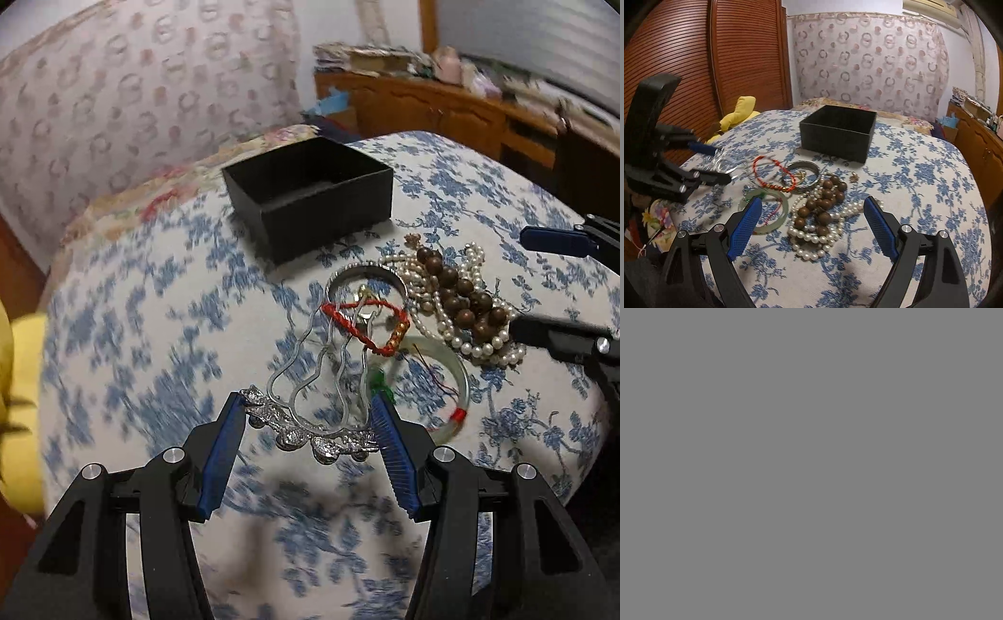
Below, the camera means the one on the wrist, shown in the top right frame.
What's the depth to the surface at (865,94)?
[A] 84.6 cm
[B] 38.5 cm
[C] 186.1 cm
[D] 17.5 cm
C
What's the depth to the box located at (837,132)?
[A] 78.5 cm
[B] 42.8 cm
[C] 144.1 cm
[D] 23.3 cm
D
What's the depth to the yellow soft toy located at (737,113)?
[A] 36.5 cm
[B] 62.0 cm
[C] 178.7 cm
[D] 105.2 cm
B
